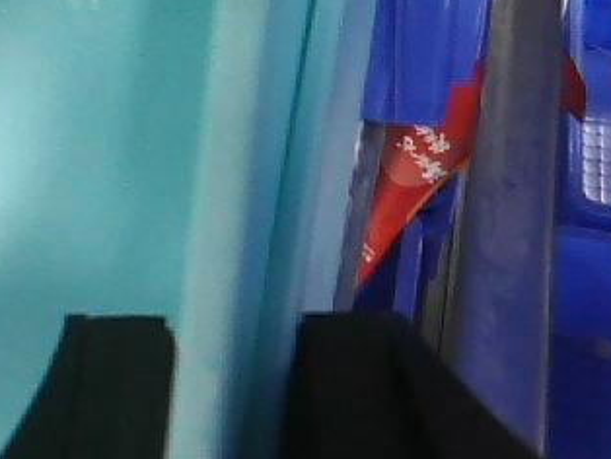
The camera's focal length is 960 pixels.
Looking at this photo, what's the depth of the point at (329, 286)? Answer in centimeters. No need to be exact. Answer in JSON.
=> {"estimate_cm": 14}
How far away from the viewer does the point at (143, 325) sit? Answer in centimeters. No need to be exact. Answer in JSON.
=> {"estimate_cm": 10}
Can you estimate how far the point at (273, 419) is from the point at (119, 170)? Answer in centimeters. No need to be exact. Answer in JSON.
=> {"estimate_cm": 13}
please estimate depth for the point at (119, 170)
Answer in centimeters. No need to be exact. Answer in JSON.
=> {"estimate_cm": 23}
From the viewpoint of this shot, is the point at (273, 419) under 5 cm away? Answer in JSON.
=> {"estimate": false}
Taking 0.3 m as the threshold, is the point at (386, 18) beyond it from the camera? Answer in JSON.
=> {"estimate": true}
